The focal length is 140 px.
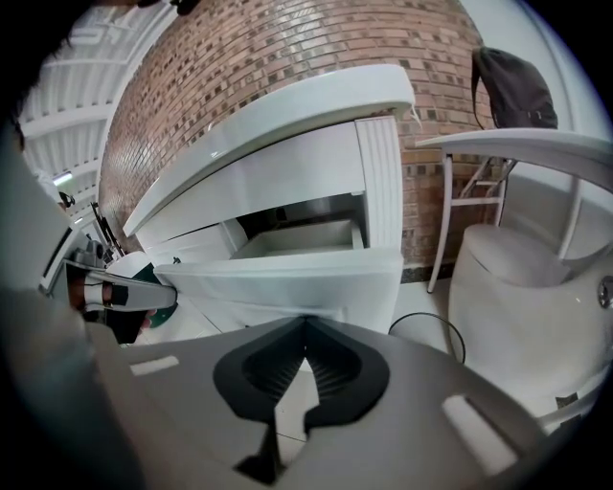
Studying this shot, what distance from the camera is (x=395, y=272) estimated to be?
2.87 inches

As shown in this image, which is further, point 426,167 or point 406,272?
point 406,272

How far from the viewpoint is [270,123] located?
134 mm

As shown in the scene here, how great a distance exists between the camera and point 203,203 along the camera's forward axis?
0.252 metres

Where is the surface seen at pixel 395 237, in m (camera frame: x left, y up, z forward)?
(-0.132, 0.012, 0.198)

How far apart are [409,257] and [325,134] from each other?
32.70 inches

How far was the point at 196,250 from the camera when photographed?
13.28 inches

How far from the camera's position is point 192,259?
370mm

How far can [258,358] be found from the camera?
5.7cm

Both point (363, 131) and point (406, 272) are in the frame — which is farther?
point (406, 272)

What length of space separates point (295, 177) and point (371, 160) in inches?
4.06

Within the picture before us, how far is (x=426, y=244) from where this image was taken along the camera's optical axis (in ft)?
2.174

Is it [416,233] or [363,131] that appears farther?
[416,233]

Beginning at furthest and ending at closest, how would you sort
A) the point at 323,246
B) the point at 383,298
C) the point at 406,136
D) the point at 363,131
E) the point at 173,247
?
the point at 406,136, the point at 173,247, the point at 323,246, the point at 363,131, the point at 383,298

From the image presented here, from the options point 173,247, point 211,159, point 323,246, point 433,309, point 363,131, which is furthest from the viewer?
point 433,309

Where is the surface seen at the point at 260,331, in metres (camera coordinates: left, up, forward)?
(0.028, -0.051, 0.076)

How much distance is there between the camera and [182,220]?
0.296 meters

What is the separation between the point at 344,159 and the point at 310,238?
194 millimetres

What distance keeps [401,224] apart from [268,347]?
0.703 feet

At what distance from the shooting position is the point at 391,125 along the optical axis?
0.129 metres

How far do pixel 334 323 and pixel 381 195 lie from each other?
0.168 m

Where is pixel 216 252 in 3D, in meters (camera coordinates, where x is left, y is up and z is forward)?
(0.218, -0.015, 0.317)

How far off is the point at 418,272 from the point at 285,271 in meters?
0.971
